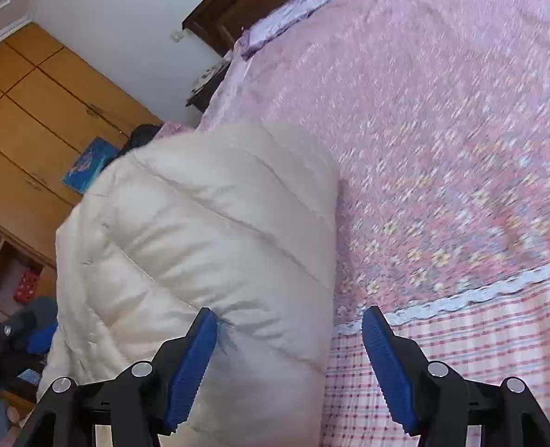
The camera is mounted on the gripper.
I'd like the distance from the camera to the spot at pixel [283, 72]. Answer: about 617 millimeters
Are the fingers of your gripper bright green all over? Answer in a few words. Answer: No, they're blue.
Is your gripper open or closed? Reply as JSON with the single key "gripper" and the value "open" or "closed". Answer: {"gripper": "open"}
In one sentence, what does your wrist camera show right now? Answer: A puffy, cream-coloured quilted item lies on a bed with a pink floral cover, with my blue gripper fingers in the foreground and wooden cabinets in the background.
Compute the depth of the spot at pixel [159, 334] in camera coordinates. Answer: about 126 millimeters
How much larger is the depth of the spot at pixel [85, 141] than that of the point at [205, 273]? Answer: about 1584 millimeters
